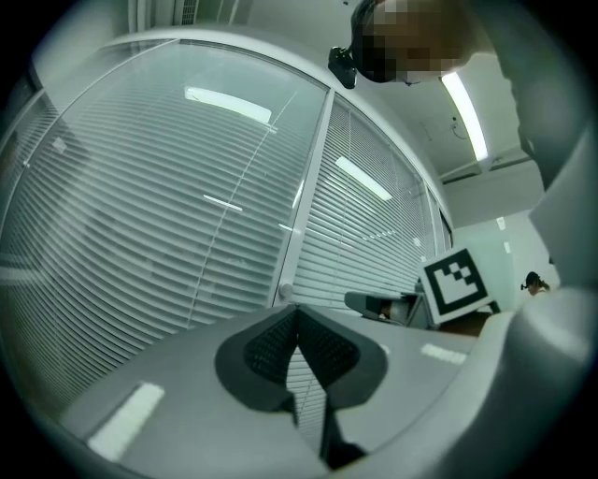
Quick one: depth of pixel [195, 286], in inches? 9.2in
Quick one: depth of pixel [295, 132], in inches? 16.8in
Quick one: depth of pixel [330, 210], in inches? 16.8in
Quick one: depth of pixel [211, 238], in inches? 10.5in
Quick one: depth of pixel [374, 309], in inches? 6.1in
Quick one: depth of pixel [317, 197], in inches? 16.2in
